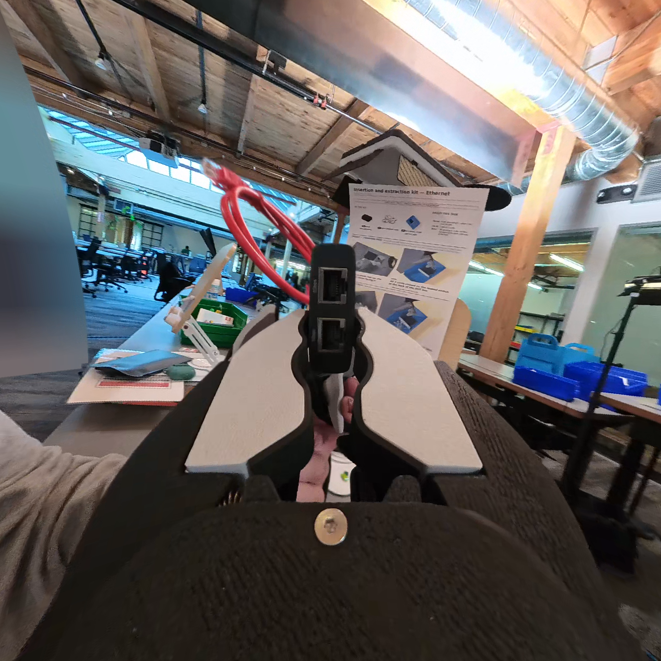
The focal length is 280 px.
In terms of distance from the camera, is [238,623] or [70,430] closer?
[238,623]

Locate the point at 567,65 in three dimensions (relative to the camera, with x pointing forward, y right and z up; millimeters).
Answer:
(1770, 1494, 1672)

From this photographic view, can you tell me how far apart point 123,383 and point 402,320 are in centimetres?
58.0

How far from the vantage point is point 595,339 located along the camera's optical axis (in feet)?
10.172

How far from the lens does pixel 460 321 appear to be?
20.43 inches

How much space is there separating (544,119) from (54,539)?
3627mm

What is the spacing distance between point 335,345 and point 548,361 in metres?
2.181

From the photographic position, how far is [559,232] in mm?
3503

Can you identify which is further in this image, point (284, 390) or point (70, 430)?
point (70, 430)

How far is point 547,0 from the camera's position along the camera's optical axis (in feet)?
6.675

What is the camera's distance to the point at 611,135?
2131mm

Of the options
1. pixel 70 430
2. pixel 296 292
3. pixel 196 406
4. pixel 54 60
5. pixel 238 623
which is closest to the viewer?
pixel 238 623

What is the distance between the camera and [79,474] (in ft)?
0.900

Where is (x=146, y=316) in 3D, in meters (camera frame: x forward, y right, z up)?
(4.346, -2.789, 0.219)

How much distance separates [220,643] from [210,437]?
3.8cm

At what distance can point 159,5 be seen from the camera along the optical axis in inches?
107.60

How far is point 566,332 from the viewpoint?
328.4cm

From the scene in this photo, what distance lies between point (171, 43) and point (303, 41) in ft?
9.362

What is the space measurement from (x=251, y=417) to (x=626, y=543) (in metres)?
2.203

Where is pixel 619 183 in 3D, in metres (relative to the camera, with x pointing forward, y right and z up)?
(3.012, 3.099, 1.573)

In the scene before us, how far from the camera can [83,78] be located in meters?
4.392

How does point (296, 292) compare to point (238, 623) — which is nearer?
point (238, 623)

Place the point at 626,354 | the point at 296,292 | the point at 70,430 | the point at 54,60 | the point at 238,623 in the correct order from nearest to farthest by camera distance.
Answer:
the point at 238,623 → the point at 296,292 → the point at 70,430 → the point at 626,354 → the point at 54,60
